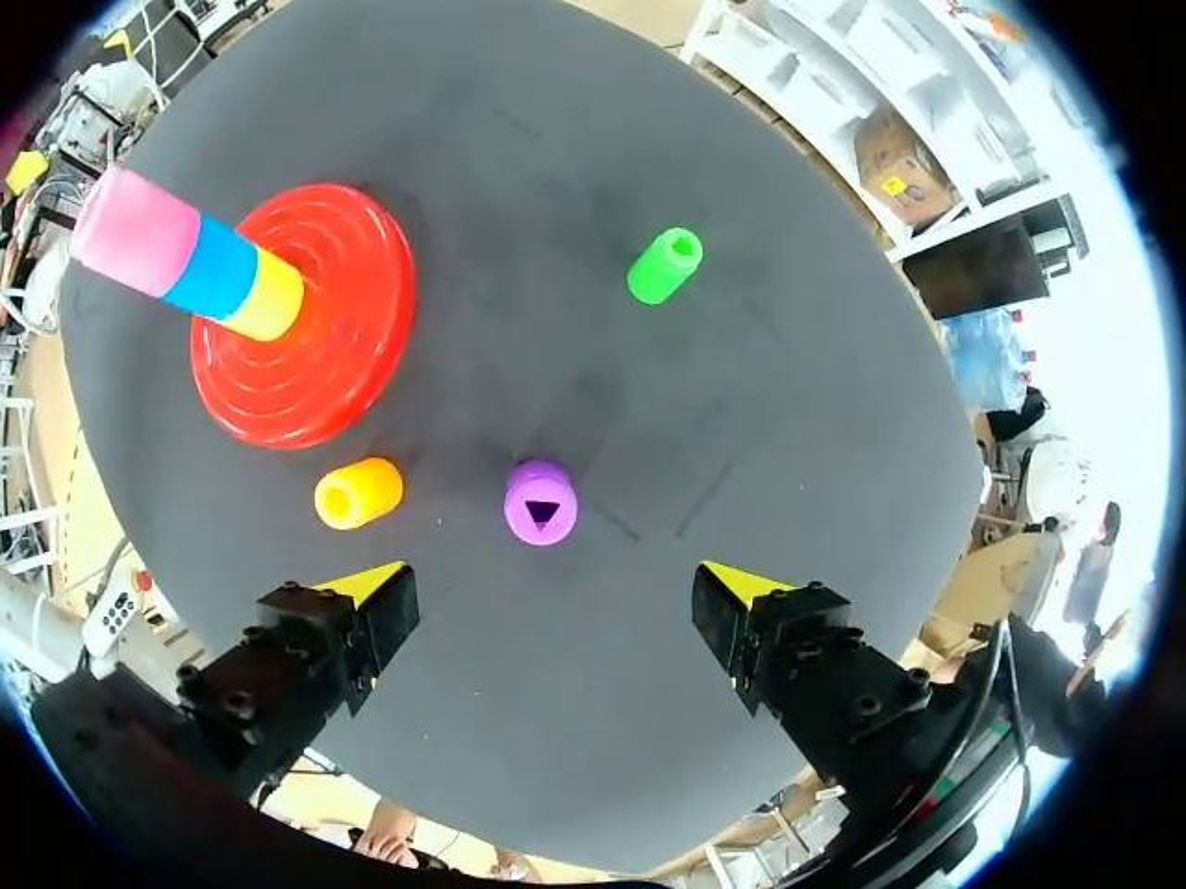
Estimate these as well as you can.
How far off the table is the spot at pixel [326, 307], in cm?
About 2.4 cm
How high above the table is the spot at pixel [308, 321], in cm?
About 2.4 cm
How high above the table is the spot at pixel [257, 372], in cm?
About 2.6 cm
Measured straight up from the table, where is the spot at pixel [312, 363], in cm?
About 2.3 cm
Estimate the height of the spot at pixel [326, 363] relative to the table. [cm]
About 2.3 cm
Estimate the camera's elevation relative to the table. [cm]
About 21.6 cm
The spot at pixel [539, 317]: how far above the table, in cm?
About 0.0 cm
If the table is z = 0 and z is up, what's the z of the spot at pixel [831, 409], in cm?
About 0.0 cm
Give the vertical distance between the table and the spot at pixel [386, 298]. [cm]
About 2.2 cm
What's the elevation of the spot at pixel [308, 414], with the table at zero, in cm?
About 2.3 cm
